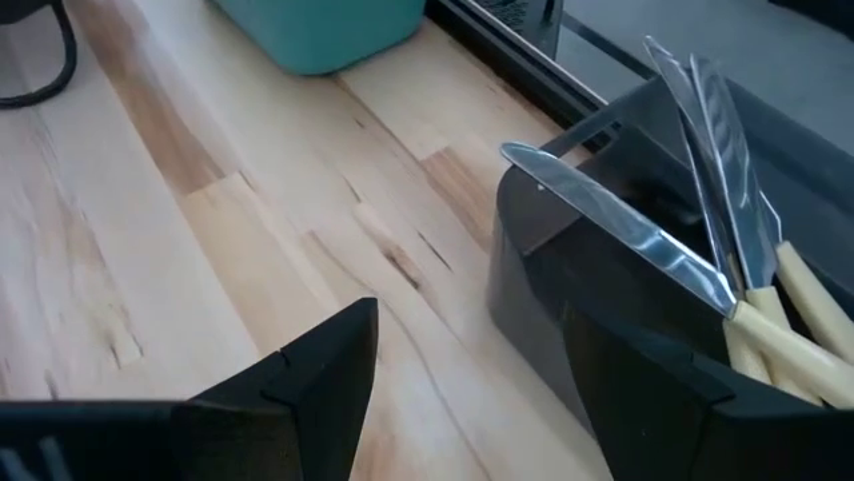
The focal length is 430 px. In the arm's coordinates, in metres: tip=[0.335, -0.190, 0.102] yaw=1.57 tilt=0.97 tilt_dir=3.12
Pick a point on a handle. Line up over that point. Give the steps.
Handle: at (825, 318)
Spot straight below the gripper: (451, 413)
Offset right in the picture ≈ 0.153 m
Offset up in the picture ≈ 0.029 m
Picture right, in the arm's axes = (cos(yaw), sin(yaw)) = (cos(1.57), sin(1.57)) = (0.001, 1.000)
Picture up, in the arm's axes = (-sin(yaw), cos(yaw)) = (-1.000, 0.001)
Move = offset right * picture right + offset up * picture up = 0.153 * (0.001, 1.000) + 0.029 * (-1.000, 0.001) = (-0.029, 0.153) m
Target = tip + move = (0.335, -0.190) + (-0.029, 0.153) = (0.306, -0.037) m
Length of the move = sqrt((-0.029)^2 + 0.153^2) = 0.156 m
Already lined up (within 0.02 m)? 0.156 >= 0.02, so no
